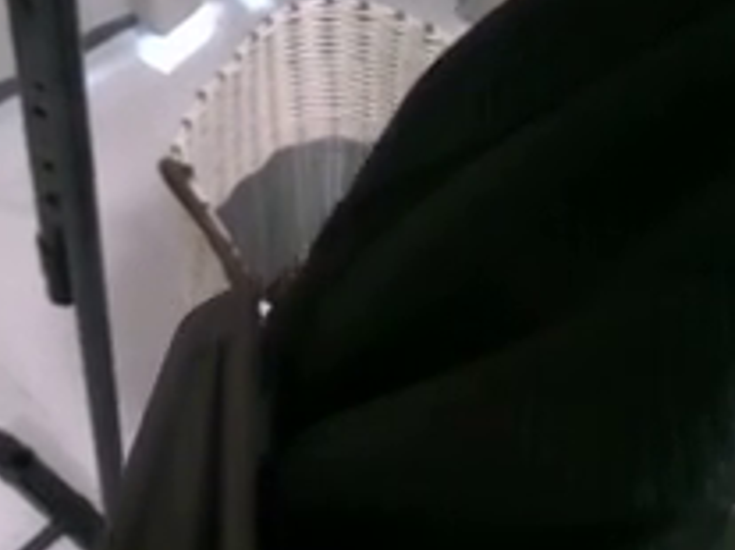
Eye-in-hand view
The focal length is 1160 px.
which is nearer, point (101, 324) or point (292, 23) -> point (101, 324)
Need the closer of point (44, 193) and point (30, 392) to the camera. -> point (44, 193)
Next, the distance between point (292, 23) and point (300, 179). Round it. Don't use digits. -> sixteen centimetres
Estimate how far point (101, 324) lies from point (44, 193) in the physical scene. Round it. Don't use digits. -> thirteen centimetres
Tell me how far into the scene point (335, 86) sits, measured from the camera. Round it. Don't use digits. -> one hundred twelve centimetres
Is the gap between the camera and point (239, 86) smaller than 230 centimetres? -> yes
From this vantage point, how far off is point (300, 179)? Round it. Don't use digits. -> one hundred sixteen centimetres
